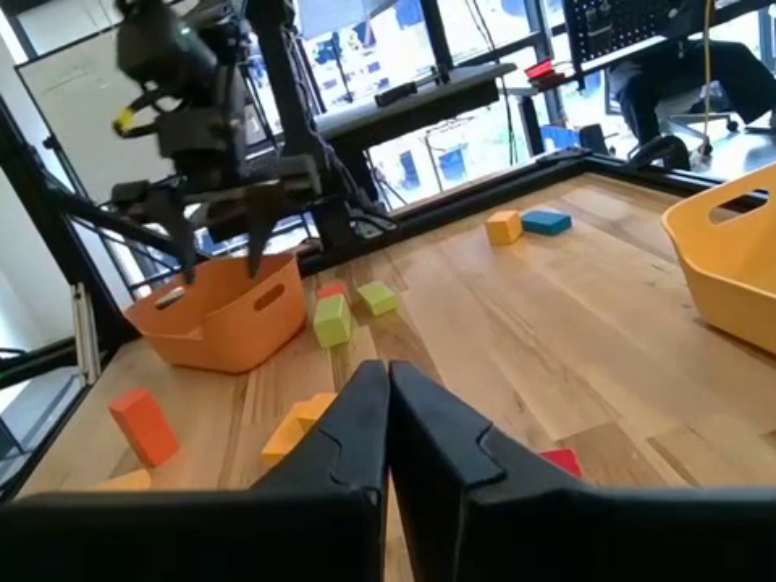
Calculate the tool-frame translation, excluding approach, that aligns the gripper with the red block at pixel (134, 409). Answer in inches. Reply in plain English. The in-plane displacement from the gripper axis to the red block at pixel (134, 409) amounts to 7.2 inches to the left and 7.3 inches down.
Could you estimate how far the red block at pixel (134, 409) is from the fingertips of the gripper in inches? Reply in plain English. I estimate 15.0 inches.
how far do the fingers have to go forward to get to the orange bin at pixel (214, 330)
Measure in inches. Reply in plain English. 15.3 inches along the approach axis.
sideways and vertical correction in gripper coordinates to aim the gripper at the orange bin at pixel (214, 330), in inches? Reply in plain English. Move 5.6 inches to the left and 6.6 inches down.
